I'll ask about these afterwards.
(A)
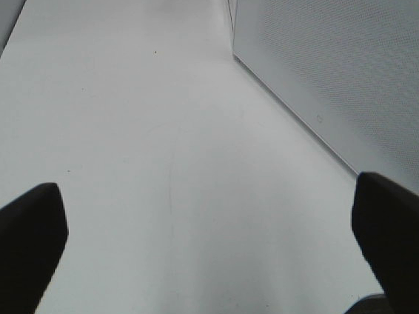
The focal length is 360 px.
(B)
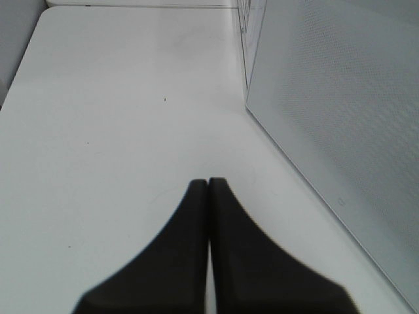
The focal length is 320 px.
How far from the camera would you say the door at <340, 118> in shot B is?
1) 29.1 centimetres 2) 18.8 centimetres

1)

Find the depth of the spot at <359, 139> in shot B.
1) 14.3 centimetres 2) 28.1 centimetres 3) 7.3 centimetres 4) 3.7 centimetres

2)

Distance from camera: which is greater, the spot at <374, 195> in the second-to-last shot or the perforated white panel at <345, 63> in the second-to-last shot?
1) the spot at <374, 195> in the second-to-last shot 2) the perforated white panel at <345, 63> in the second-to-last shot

2)

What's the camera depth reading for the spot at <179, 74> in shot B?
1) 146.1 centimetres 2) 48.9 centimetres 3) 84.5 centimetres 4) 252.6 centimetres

2)

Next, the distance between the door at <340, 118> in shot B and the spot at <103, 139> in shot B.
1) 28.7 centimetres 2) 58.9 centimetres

1)

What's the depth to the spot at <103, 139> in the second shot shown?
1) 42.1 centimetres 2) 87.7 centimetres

1)

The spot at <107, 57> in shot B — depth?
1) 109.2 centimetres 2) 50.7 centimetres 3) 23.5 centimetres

2)

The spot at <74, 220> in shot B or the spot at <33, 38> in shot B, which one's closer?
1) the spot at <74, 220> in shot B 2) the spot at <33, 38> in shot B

1)

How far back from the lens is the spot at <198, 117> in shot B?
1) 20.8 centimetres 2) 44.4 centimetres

2)

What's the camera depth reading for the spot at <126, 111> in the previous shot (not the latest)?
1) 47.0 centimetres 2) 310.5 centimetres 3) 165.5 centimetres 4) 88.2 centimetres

1)

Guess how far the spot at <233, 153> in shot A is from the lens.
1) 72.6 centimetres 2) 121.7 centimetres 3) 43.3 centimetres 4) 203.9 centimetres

3)

